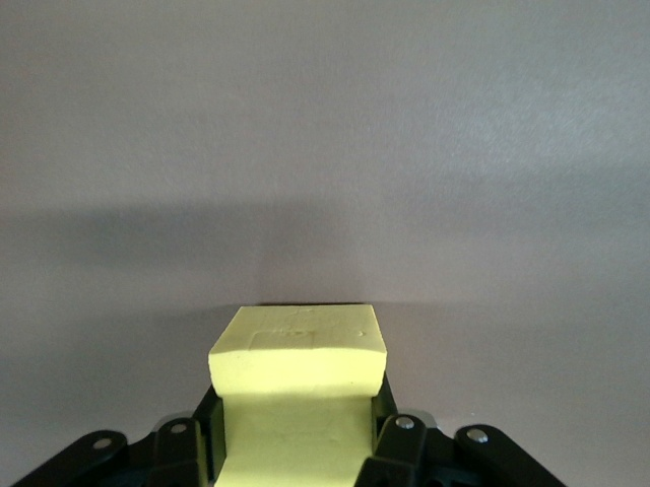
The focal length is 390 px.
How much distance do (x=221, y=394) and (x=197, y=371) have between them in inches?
3.01

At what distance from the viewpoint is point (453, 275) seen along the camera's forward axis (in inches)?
7.47

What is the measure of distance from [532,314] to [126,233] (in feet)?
0.668

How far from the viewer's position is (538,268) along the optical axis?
0.187 m

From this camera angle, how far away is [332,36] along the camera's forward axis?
6.90 inches

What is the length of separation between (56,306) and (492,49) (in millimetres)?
246

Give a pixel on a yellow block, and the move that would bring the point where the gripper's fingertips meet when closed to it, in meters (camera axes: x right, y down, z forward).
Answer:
(299,350), offset (0.002, -0.025, -0.035)

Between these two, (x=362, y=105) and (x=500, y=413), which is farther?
(x=500, y=413)

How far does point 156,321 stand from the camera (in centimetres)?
20.0

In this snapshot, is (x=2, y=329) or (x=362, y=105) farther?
(x=2, y=329)

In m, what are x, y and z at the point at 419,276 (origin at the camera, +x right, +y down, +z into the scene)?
(0.045, 0.015, 0.191)

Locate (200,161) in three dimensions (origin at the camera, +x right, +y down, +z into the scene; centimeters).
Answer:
(-6.0, -4.0, 18.7)

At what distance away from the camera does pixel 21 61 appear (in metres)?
0.182

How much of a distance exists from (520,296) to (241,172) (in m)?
0.147

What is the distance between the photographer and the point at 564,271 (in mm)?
187

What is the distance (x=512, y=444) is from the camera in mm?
102

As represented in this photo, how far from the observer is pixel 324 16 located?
0.571ft
